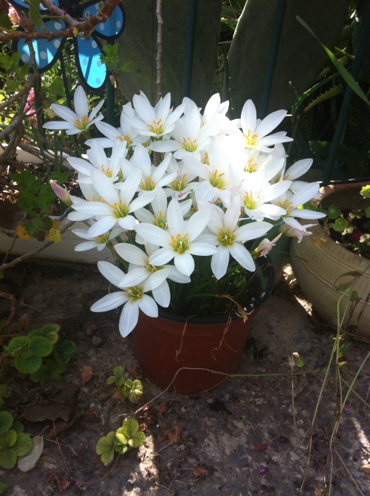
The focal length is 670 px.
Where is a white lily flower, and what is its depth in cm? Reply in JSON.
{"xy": [113, 204], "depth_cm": 75.2}
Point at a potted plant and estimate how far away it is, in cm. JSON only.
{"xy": [184, 223], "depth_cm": 74.1}
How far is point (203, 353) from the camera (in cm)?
91.6
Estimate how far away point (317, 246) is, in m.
1.02
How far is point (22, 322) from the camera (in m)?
1.05
